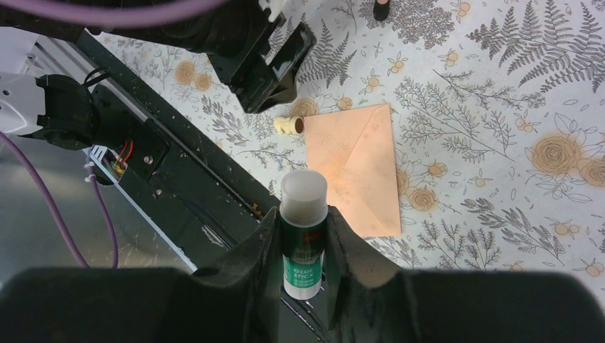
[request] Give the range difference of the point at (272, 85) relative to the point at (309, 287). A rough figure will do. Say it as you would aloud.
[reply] Fourteen centimetres.
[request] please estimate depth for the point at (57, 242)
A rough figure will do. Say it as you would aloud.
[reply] Fifty-six centimetres.
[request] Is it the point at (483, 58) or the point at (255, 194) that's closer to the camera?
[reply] The point at (483, 58).
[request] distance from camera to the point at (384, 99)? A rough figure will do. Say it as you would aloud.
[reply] Thirty-eight centimetres.
